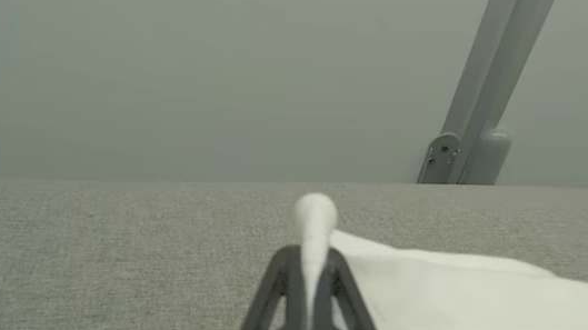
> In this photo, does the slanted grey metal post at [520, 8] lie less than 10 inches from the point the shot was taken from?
Nope.
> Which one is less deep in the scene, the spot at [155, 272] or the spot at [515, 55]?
The spot at [155, 272].
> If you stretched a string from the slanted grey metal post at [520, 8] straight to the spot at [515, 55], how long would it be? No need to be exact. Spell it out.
Two inches.
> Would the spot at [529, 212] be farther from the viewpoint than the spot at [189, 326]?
Yep.
